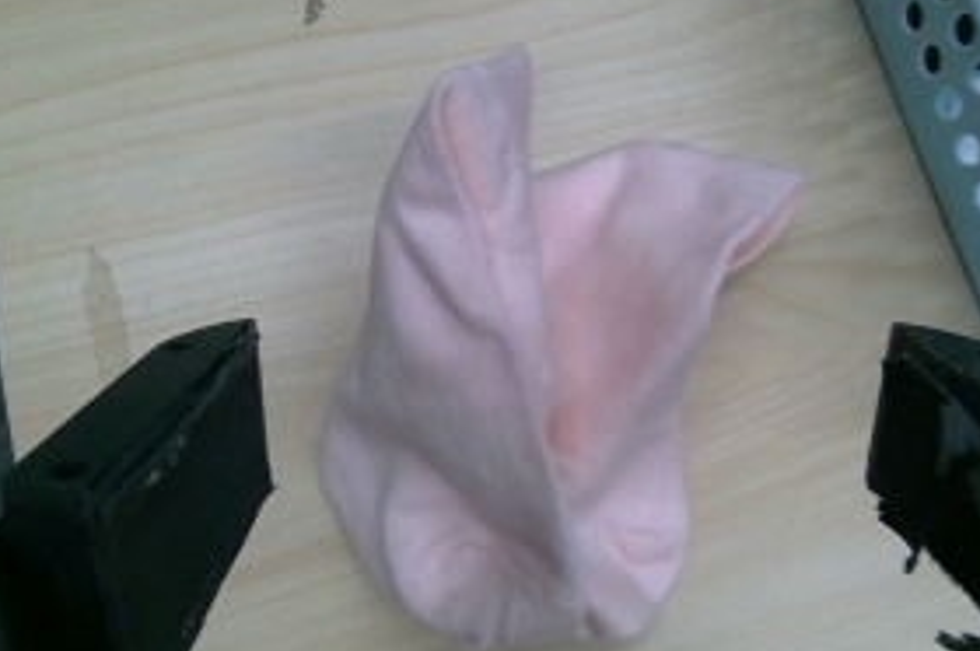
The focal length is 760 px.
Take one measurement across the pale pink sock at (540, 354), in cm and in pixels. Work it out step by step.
Physical size ≈ 14.1 cm
Opposite edges: (455, 633), (601, 155)
Apparent size = √((601 - 455)² + (633 - 155)²) = 500 px
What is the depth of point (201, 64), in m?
0.236
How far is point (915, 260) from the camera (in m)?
0.238
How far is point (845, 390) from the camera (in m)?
0.228
